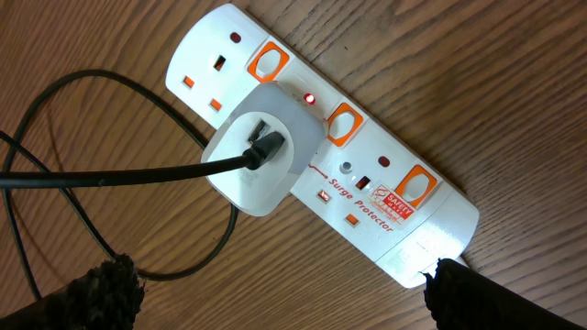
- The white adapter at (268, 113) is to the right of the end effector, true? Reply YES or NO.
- NO.
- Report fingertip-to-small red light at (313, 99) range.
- It measures 10.2 centimetres.
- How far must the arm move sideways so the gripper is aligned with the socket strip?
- Roughly 4.5 centimetres to the right for the socket strip.
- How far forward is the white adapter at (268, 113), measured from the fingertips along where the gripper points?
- Around 6.6 centimetres forward.
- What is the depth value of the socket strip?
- 17.1 centimetres, roughly.
